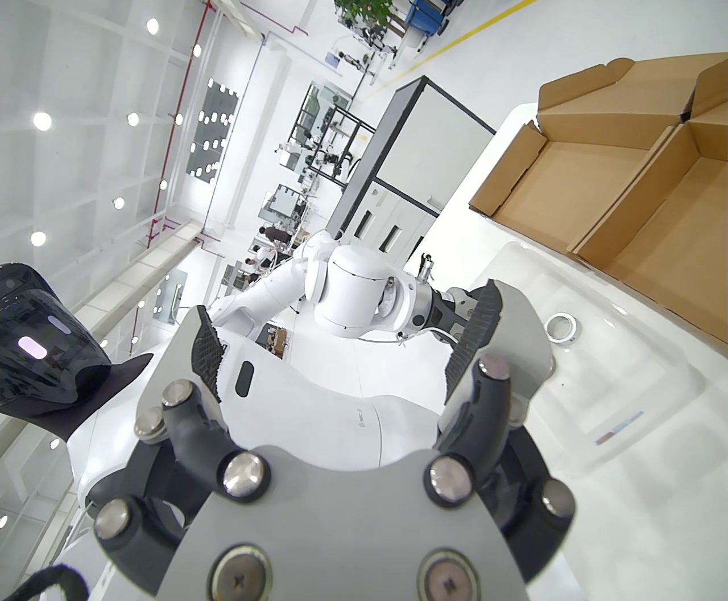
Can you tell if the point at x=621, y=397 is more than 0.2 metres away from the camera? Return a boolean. True
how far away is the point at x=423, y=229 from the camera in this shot 1.096 metres
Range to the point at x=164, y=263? 5.336 metres
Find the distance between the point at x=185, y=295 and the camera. 5.984 metres
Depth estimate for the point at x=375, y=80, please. 4.937 metres
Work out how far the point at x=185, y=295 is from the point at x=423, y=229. 6.240 metres
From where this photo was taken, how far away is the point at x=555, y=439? 0.365 metres
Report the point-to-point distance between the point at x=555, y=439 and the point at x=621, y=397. 0.106 metres
